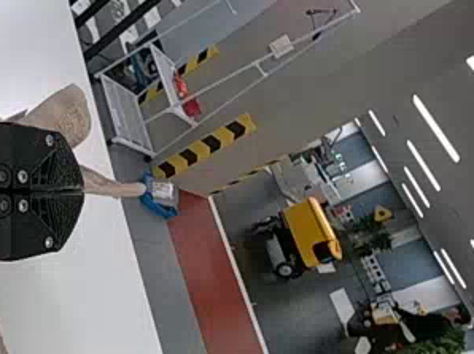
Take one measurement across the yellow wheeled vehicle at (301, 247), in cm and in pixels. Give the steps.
Real size ≈ 70.5 cm
Endpoints: (283, 212), (311, 267)
Size in the image = √((311 - 283)² + (267 - 212)²) = 62 px
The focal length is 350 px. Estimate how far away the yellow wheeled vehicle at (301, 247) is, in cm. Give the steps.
Distance = focal length × real size / size in the image = 350 × 70.5 / 62 = 398.0 cm
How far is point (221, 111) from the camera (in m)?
2.29
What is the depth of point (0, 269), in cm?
36.0
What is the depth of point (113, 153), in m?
2.21
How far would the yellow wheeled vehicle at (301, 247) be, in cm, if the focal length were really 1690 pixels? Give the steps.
Distance = focal length × real size / size in the image = 1690 × 70.5 / 62 = 1921.7 cm
